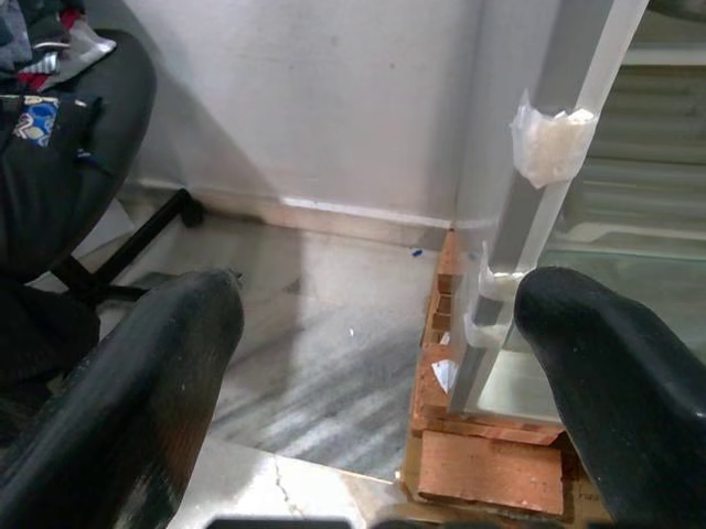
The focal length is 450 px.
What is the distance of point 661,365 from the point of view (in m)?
0.06

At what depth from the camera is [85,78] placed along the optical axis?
601mm

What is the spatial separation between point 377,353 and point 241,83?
0.55 m

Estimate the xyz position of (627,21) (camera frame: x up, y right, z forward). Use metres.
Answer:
(0.097, 0.108, 0.175)

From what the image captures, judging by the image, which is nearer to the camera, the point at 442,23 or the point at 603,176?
the point at 603,176

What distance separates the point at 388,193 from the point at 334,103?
0.21 metres

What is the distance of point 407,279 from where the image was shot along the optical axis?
933 mm

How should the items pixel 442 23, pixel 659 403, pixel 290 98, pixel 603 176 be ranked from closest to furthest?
pixel 659 403 < pixel 603 176 < pixel 442 23 < pixel 290 98

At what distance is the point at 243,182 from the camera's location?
0.96m

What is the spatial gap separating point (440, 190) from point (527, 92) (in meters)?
0.63

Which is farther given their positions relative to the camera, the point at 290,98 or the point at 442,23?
the point at 290,98

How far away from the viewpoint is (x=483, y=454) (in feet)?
2.21

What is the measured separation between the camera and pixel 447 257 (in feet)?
2.49

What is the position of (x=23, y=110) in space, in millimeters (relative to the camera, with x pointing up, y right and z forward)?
(172, -366, 491)

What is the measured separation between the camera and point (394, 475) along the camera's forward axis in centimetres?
73.4

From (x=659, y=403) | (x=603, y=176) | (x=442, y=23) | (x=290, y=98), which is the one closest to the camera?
(x=659, y=403)

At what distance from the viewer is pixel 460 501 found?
2.142 ft

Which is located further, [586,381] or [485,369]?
[485,369]

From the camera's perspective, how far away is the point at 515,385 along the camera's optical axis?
55.6 centimetres

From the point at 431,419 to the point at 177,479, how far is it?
2.114ft

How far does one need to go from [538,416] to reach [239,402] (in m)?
0.52

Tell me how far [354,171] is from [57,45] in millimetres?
491

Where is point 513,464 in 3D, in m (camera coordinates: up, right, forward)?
(-0.296, 0.236, 0.660)
